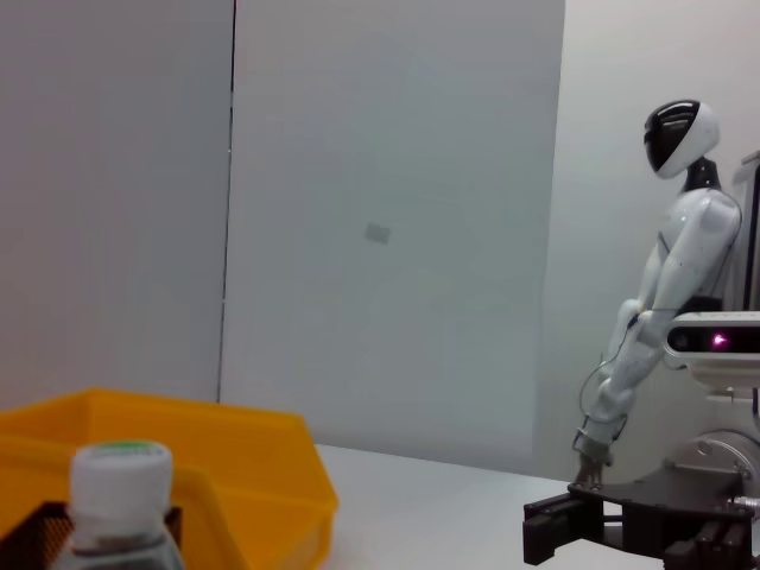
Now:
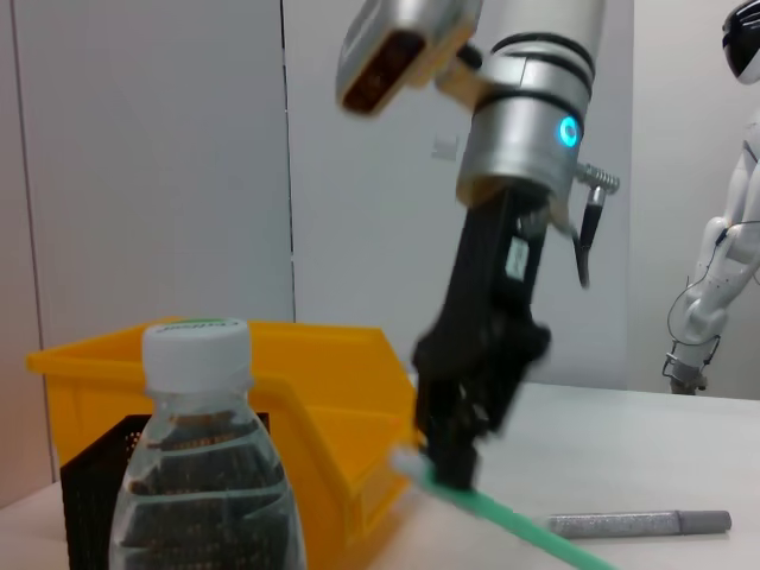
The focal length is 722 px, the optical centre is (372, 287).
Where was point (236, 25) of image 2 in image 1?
[187, 100]
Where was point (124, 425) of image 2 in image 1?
[39, 513]
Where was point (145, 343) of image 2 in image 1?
[73, 469]
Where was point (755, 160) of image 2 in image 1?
[668, 250]
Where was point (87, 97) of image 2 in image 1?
[32, 167]
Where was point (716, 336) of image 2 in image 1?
[624, 415]
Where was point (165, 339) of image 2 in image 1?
[93, 468]
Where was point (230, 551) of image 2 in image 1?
out of view
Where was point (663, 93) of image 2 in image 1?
[588, 179]
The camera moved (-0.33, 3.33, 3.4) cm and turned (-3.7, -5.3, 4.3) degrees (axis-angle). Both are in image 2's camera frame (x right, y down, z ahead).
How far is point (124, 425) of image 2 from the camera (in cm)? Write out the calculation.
Same point in image 1: (39, 513)
Lens distortion: small
Corrected for the turn = (39, 513) rotated by (3.7, 5.3, -4.3) degrees = (137, 476)
Shift in y = 476 - 425 = 51 px
Pixels from centre = 476 - 287 = 189 px
Depth = (focal length * move down - pixels from centre * move ahead) / shift = (722 * 3.33 - 189 * 3.4) / 51 = (2404.26 - 642.6) / 51 = 1761.66 / 51 = 34.5 cm
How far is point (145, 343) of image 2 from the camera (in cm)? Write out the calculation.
Same point in image 1: (73, 469)
Lens distortion: small
Corrected for the turn = (73, 469) rotated by (3.7, 5.3, -4.3) degrees = (164, 434)
Shift in y = 434 - 343 = 91 px
Pixels from centre = 434 - 287 = 147 px
Depth = (focal length * move down - pixels from centre * move ahead) / shift = (722 * 3.33 - 147 * 3.4) / 91 = (2404.26 - 499.8) / 91 = 1904.46 / 91 = 20.9 cm
